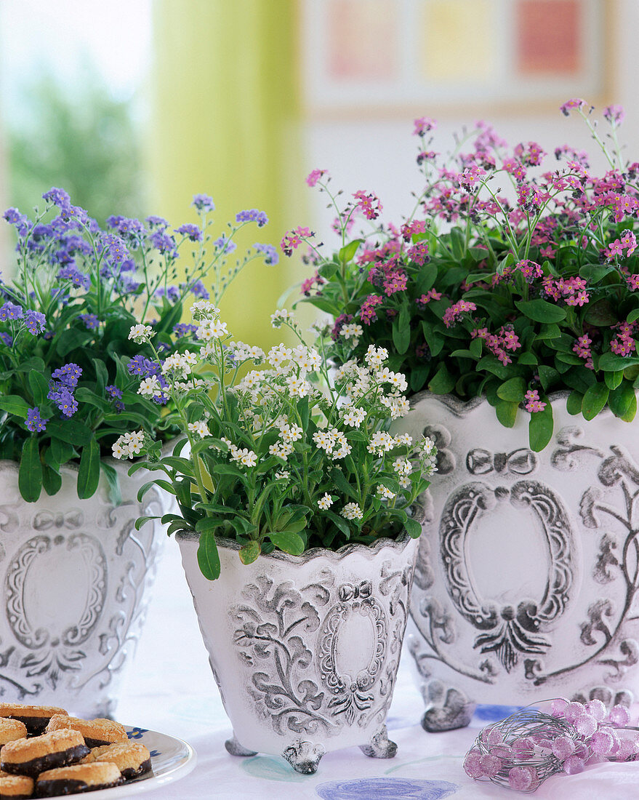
quick check: the cookie at (91, 729) or the pot foot at (445, 709) closer to cam?
Going with the cookie.
Distance between the white ceramic flower pot at (306, 644) and the pot foot at (445, 709) please
I need it in centimeters. Roughly is fine.
Around 13 centimetres, point to point.
What's the range from the camera to the flowering potted plant at (293, 534), in centimeters? Roughly is fine.
70 centimetres.
Camera-to-white ceramic flower pot at (306, 644) range, in centimeters? Roughly is fine.
The white ceramic flower pot at (306, 644) sits about 72 centimetres away.
